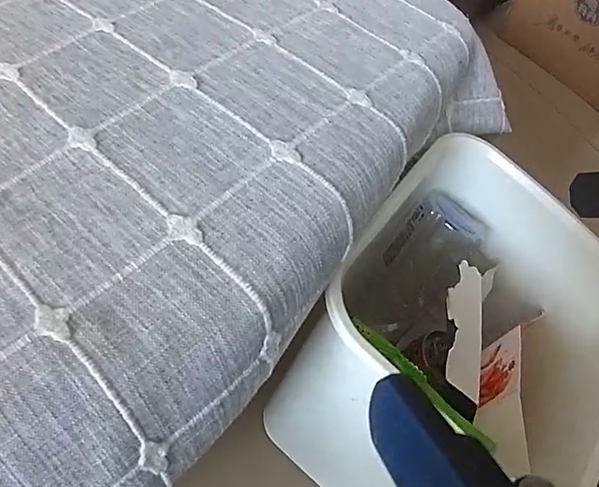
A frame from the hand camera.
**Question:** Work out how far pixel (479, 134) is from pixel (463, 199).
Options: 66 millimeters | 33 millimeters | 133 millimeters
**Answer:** 66 millimeters

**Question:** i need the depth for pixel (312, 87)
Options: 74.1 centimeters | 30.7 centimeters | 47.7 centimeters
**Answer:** 30.7 centimeters

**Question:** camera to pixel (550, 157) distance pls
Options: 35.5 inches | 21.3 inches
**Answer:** 35.5 inches

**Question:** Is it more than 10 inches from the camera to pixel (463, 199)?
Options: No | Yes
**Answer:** Yes

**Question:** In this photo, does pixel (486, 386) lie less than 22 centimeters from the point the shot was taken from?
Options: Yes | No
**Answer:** No

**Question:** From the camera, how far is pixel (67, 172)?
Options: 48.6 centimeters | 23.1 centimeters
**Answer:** 23.1 centimeters

